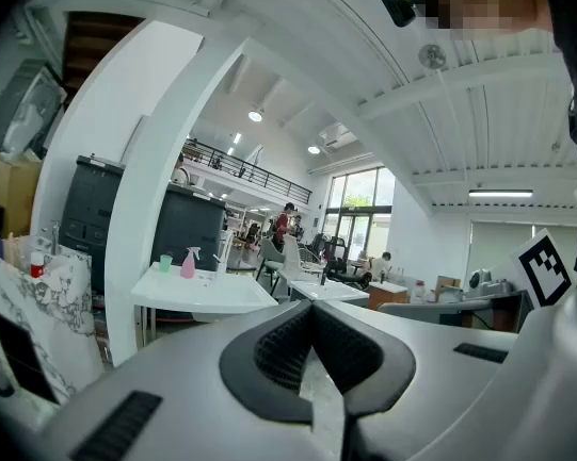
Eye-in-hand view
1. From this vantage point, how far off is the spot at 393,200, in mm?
That's 4727 mm.
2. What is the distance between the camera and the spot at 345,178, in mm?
The spot at 345,178 sits about 6945 mm away.
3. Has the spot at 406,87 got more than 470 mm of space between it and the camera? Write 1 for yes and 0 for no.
1
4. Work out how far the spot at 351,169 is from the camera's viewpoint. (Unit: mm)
The camera is 6429 mm from the spot at 351,169.
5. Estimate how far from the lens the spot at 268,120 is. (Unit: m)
It's roughly 5.988 m from the lens.
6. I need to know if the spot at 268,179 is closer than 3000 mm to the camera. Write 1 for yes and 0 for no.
0
